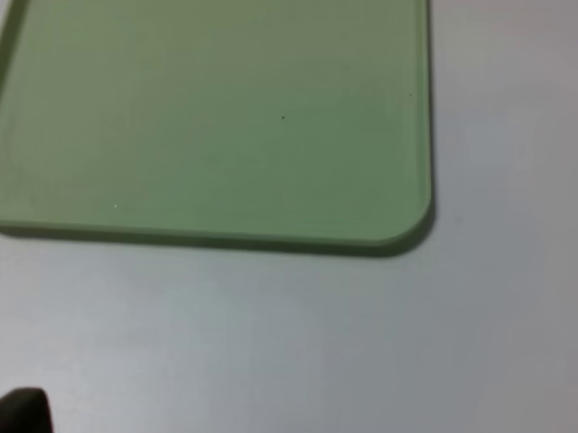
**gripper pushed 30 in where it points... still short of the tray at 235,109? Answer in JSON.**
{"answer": false}

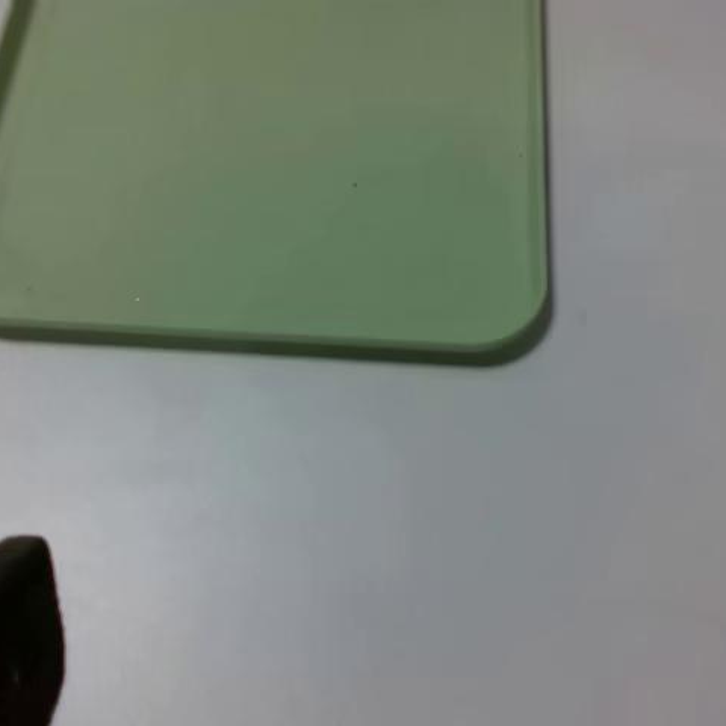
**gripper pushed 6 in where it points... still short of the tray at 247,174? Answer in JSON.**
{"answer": true}

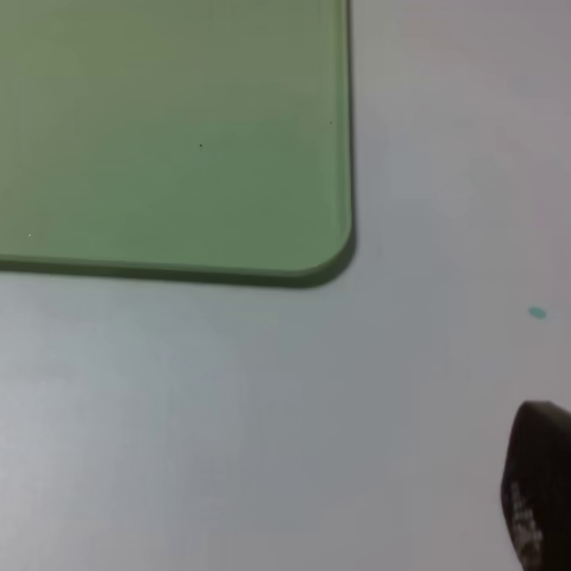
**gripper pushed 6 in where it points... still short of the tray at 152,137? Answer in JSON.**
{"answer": true}

